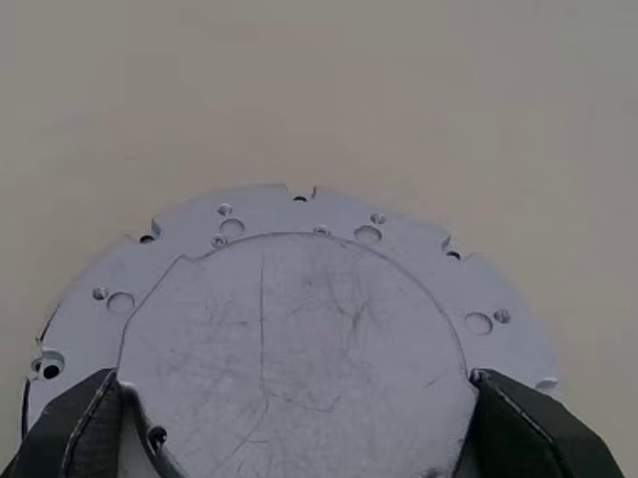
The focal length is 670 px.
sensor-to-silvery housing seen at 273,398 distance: 95mm
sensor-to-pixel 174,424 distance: 91mm
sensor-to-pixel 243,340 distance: 101mm
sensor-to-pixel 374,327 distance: 106mm
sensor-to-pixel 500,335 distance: 113mm
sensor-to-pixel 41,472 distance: 68mm
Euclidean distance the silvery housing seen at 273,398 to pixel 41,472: 36mm
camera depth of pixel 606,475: 75mm
